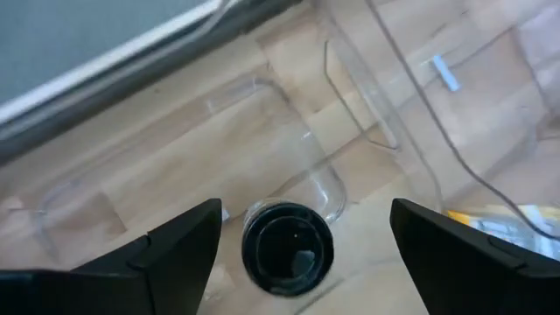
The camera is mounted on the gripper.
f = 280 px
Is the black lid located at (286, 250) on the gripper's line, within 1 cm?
no
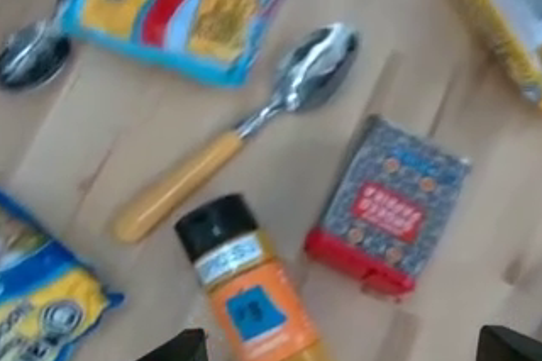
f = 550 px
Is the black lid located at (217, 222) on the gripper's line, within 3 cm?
no
